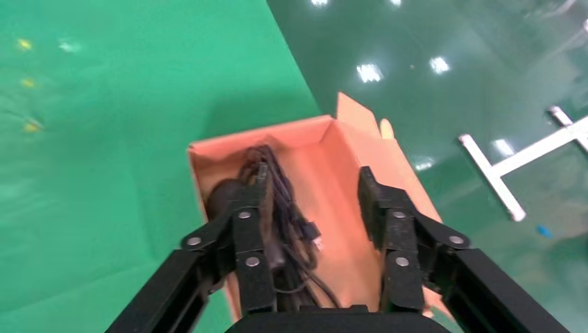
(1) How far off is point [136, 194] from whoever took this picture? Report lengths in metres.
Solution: 0.352 metres.
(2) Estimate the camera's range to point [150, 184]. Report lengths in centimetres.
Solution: 36.4 centimetres.
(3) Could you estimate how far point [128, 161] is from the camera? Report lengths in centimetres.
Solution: 37.0 centimetres.
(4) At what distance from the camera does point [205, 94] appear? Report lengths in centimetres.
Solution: 46.3 centimetres.
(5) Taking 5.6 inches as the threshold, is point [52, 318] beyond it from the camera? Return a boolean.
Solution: True
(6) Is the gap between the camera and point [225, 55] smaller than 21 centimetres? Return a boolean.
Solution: False
